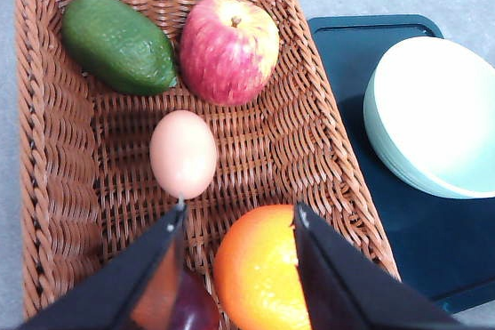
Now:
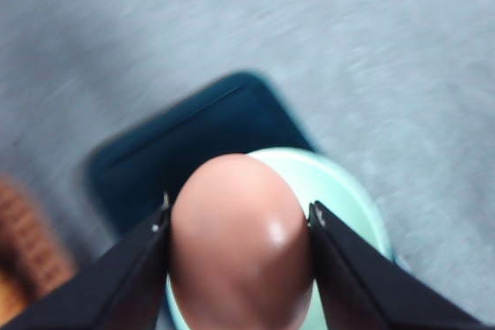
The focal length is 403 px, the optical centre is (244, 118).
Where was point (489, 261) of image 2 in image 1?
out of view
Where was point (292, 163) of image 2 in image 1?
[468, 63]
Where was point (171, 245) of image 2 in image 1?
on the gripper
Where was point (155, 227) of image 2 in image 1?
on the gripper
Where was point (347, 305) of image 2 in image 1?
on the gripper
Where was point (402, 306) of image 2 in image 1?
on the gripper
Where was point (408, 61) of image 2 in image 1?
out of view
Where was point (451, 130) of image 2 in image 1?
out of view
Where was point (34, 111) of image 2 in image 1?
out of view
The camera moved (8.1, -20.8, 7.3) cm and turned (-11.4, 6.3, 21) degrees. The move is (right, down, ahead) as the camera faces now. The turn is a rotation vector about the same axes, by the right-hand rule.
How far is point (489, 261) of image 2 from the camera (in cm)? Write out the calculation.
Match in image 1: out of view, so can't triangulate
Depth ≈ 34.5 cm
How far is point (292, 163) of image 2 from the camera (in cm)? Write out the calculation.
Match in image 1: (468, 63)
Lens distortion: small
With the camera's turn undone = (468, 63) rotated by (11.4, -6.3, -21) degrees = (378, -87)
Disparity in y = -87 − 163 = -250 px
Pixels from centre = -87 − 118 = -205 px
Depth = (focal length × move down − pixels from centre × move ahead) / disparity = (403 × (-20.8) − (-205) × 7.3) / (-250) = (-8382.4 − (-1496.5)) / (-250) = -6885.9 / (-250) = 27.5 cm
